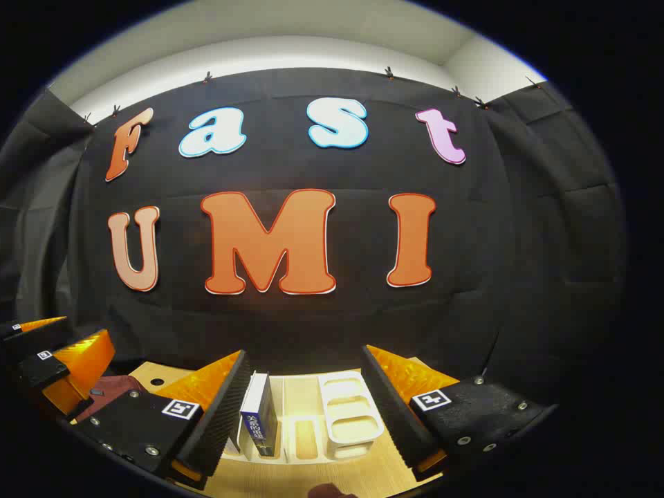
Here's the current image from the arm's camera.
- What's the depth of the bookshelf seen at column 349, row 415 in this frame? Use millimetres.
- 320 millimetres
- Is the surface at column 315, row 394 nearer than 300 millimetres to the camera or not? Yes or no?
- No
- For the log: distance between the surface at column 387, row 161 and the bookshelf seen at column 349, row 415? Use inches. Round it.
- 29 inches
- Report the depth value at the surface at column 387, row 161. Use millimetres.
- 618 millimetres
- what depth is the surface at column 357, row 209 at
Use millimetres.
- 579 millimetres
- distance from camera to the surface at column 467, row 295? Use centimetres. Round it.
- 69 centimetres
